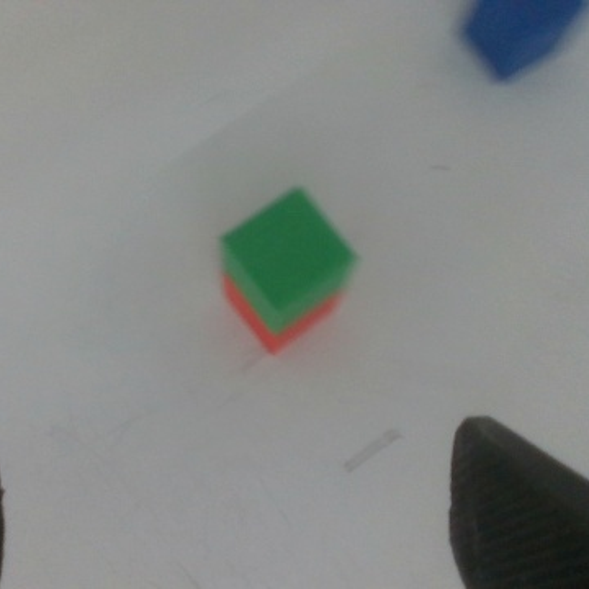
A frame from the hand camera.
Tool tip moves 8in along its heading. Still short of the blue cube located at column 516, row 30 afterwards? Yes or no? Yes
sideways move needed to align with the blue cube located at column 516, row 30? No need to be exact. 19cm to the right
